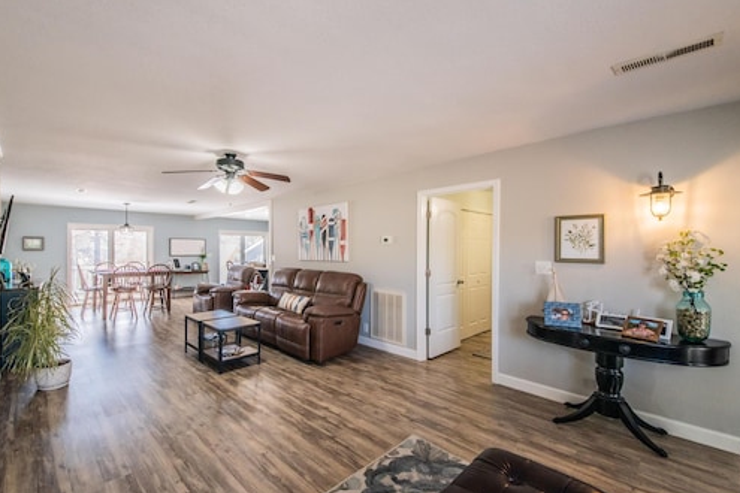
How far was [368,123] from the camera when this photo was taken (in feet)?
9.21

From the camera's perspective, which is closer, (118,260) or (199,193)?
(199,193)

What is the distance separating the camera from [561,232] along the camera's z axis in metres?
3.32

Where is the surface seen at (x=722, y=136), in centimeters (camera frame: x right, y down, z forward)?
(239, -75, 273)

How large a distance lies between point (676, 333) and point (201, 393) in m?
3.83

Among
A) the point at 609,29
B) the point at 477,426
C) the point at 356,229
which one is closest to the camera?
the point at 609,29

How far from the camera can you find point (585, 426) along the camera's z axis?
2859mm

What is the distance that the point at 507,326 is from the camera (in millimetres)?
3643

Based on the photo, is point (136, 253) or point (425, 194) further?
point (136, 253)

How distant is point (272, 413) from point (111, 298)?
24.4ft

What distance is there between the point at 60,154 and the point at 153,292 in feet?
12.9

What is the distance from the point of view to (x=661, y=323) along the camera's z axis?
8.67 ft

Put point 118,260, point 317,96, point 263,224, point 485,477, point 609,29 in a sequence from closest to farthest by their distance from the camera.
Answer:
1. point 485,477
2. point 609,29
3. point 317,96
4. point 118,260
5. point 263,224

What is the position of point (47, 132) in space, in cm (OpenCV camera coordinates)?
(-283, -99, 268)

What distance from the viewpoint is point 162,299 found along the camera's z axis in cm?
662

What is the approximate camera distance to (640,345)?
2.55 meters

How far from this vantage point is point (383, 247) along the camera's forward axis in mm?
4738

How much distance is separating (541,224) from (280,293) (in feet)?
12.4

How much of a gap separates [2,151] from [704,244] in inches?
244

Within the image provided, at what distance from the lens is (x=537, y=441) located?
2574 mm

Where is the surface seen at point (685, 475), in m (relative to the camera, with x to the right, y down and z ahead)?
(1.89, 1.41, 2.32)

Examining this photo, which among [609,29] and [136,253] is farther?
[136,253]

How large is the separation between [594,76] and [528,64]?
484 millimetres
